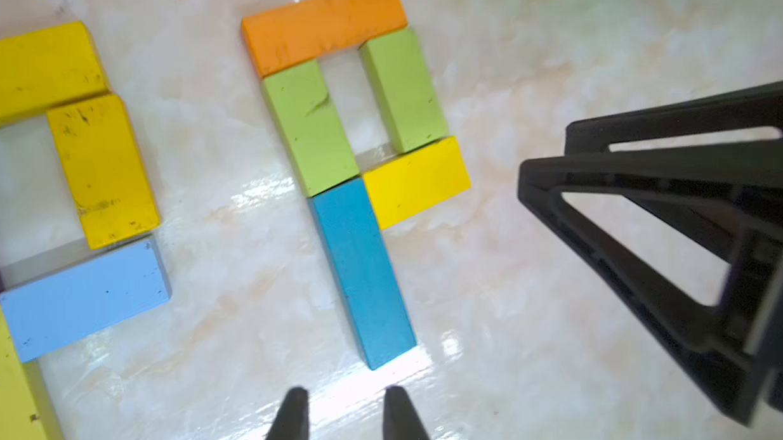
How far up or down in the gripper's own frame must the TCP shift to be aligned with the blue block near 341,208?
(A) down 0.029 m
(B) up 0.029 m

A

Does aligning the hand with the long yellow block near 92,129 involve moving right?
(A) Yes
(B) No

B

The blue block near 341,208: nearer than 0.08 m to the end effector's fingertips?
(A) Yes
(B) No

B

